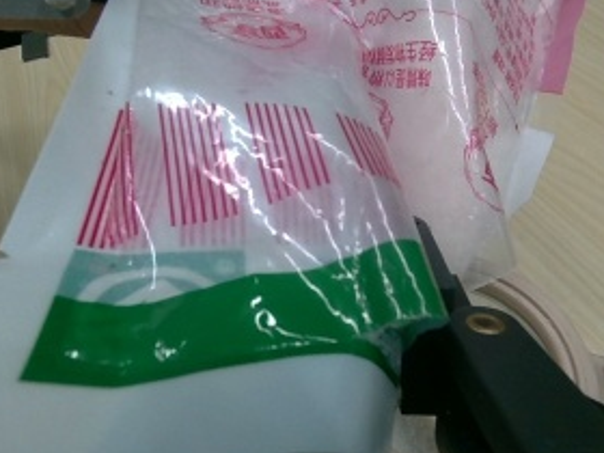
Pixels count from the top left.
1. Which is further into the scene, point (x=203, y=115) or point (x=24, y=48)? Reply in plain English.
Depth comparison of point (x=203, y=115) and point (x=24, y=48): the farther is point (x=24, y=48).
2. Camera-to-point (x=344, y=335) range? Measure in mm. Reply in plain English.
The z-distance from the camera to point (x=344, y=335) is 69 mm.
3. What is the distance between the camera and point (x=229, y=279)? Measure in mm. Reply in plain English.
Point (x=229, y=279) appears at a camera distance of 73 mm.
